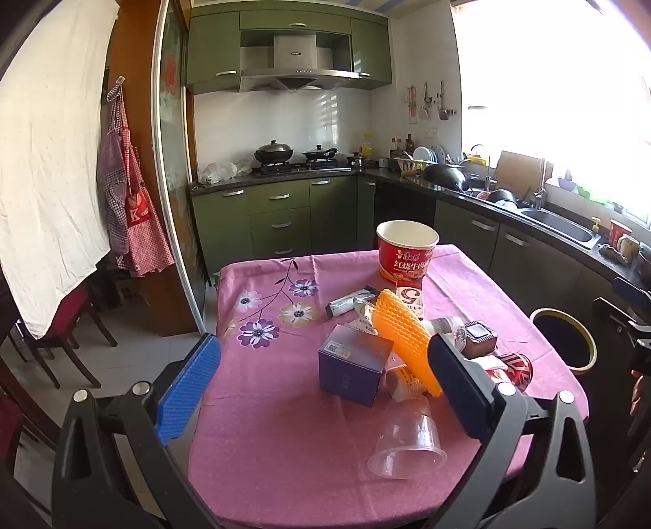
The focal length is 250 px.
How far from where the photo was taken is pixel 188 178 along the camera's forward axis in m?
1.616

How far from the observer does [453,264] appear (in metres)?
0.580

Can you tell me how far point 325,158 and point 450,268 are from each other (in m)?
1.701

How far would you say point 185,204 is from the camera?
1469mm

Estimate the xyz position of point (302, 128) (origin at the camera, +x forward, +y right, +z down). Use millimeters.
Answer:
(2030, -192, -1260)

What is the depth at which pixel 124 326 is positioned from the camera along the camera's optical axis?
1403mm

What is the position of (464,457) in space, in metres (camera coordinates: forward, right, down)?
(0.189, 0.162, 0.219)

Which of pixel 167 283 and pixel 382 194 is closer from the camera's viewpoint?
pixel 167 283

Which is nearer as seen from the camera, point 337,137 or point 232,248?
point 232,248

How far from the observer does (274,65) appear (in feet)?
4.819

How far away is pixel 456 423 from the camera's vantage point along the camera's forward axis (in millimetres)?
235

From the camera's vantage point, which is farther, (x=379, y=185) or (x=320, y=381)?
(x=379, y=185)

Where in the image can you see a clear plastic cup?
[407, 444]

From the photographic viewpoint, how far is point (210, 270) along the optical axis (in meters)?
1.803

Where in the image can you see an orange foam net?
(403, 342)

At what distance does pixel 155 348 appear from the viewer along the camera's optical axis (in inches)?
49.39

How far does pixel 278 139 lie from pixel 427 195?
145.0cm

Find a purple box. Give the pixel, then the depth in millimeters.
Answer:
(354, 370), 256 millimeters

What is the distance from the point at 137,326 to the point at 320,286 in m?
1.646

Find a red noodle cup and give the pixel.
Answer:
[407, 250]

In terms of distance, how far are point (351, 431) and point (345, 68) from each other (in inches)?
94.57

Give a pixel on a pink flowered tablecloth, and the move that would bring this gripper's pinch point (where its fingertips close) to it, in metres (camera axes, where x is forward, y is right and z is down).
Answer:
[265,448], offset (0.096, -0.066, 0.173)
